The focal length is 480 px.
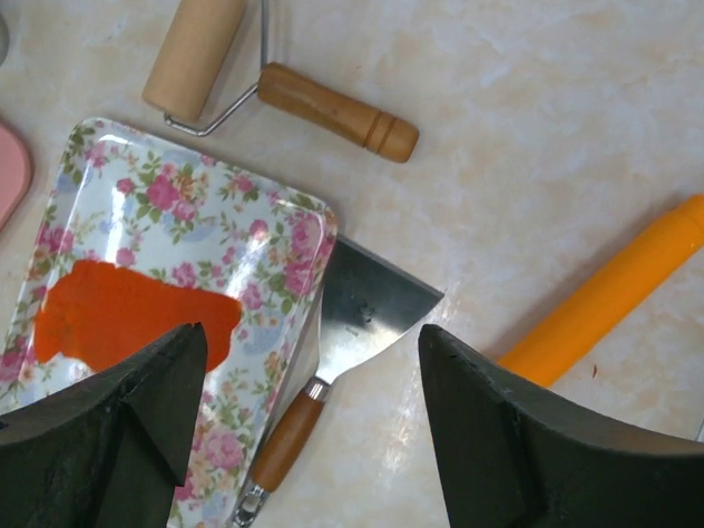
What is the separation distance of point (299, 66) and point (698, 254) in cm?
31.3

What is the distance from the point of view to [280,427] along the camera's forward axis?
34.9cm

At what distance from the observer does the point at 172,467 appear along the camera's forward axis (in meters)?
0.110

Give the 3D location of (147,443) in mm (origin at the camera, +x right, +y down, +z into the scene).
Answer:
(-42, 37, 95)

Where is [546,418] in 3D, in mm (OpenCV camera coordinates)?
(31, 25, 79)

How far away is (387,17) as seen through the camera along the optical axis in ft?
1.138

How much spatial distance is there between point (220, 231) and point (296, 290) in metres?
0.073

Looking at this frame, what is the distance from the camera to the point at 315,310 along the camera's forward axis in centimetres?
36.0

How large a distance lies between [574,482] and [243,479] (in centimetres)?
35.7

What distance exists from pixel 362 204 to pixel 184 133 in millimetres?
146

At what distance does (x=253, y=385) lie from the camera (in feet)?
1.196

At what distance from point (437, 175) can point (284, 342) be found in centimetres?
16.7

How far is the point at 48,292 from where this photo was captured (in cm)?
36.5

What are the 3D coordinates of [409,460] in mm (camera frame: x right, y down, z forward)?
(43, 148, 365)

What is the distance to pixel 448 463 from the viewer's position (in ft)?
0.376

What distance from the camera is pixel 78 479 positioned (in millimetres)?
67

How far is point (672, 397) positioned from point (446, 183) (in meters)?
0.222

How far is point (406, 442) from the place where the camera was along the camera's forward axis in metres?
0.364
